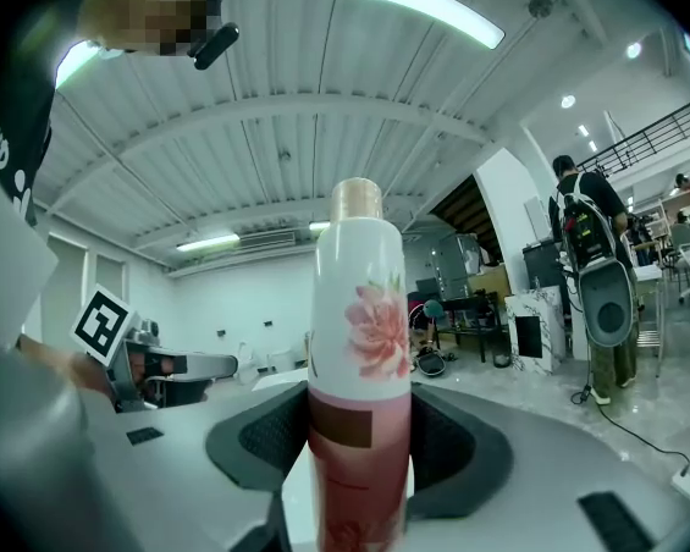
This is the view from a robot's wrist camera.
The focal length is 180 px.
The camera sees pixel (290, 123) at a depth of 1.58 metres.
The depth of pixel (508, 355) is 1.59 metres.
Depth-wise, of pixel (440, 296) and pixel (509, 248), the nearer is pixel (509, 248).
The distance between the camera and pixel (222, 248) comes out to 3.62 metres.
The depth of pixel (447, 336) is 3.18 metres.
Pixel (440, 296) lies at a distance from pixel (508, 355) of about 3.21 metres.
The camera sees pixel (279, 360) at a depth of 3.36 metres.
